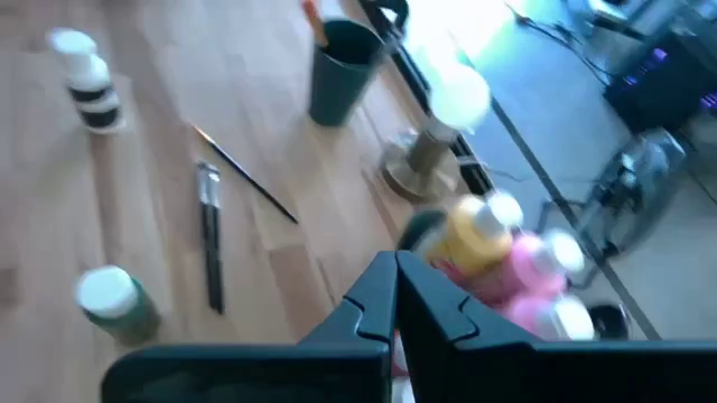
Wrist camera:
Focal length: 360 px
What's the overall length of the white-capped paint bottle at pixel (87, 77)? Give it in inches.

That's around 4.0 in.

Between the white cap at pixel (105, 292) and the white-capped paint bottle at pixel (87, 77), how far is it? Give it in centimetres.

Roughly 20.2 cm.

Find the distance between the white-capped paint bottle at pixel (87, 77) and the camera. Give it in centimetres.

Somewhere near 30.4 cm.

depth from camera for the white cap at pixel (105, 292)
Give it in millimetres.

Somewhere near 211 mm.

